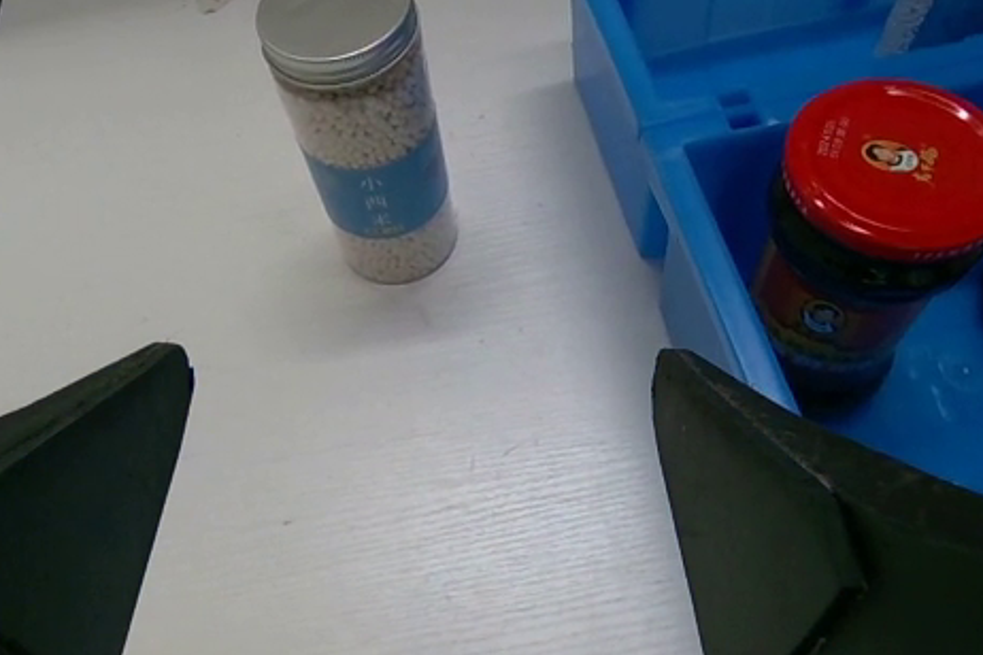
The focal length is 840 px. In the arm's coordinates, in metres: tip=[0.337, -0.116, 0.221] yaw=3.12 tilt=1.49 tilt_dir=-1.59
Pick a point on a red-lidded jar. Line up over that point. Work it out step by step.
Red-lidded jar: pixel (894, 190)
Where the gripper would land: (482, 622)
Offset right in the picture ≈ 0.131 m
Offset up in the picture ≈ 0.087 m
Picture right, in the arm's axes = (cos(yaw), sin(yaw)) = (cos(3.12), sin(3.12)) = (-1.000, 0.022)
Picture up, in the arm's axes = (-sin(yaw), cos(yaw)) = (-0.022, -1.000)
Move = offset right × picture right + offset up × picture up = 0.131 × (-1.000, 0.022) + 0.087 × (-0.022, -1.000) = (-0.133, -0.084) m
Goal = tip + move = (0.337, -0.116) + (-0.133, -0.084) = (0.204, -0.200) m
Length of the move = √((-0.133)² + (-0.084)²) = 0.157 m
Lined up before the move (within 0.02 m)? 0.157 ≥ 0.02, so no
